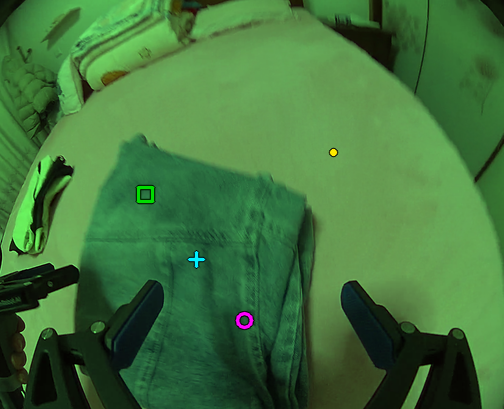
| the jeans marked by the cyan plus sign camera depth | 194mm |
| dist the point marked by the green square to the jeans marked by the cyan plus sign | 95mm |
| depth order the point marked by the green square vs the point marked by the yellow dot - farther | The point marked by the yellow dot |
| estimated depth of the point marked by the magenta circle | 162mm |
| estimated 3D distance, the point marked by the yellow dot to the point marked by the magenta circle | 234mm |
